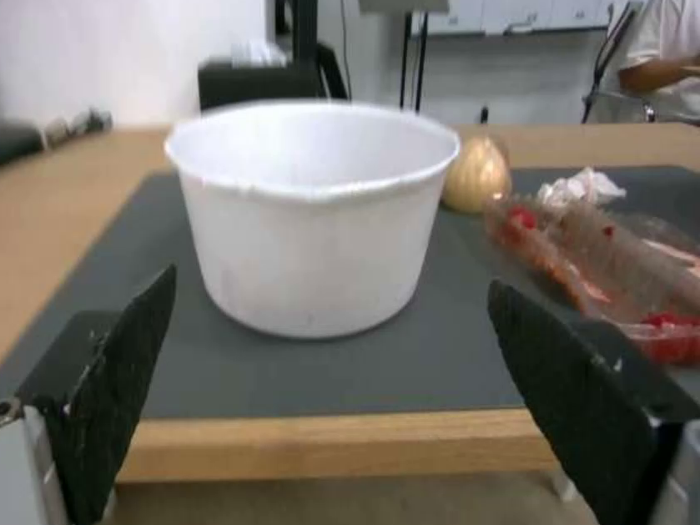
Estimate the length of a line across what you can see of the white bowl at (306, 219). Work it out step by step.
True span ≈ 17.9 cm
Opposite edges: (188, 219), (434, 219)
Span in the image = 434 − 188 = 246 px
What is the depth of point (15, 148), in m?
0.64
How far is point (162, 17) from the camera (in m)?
0.76
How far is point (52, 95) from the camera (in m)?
0.80
